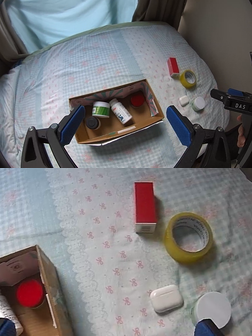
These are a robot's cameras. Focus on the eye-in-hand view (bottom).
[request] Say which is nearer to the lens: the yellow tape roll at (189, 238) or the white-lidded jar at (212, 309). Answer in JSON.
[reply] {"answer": "white-lidded jar"}
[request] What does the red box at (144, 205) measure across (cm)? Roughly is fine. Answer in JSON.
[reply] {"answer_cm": 4}
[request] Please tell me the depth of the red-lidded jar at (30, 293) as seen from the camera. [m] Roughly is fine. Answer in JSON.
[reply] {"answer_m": 0.37}
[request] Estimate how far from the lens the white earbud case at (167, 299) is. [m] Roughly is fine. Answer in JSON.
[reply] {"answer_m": 0.37}
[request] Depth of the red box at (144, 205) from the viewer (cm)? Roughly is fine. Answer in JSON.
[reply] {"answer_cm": 41}
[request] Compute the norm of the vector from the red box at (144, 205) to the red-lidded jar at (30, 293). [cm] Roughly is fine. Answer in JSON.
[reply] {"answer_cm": 28}
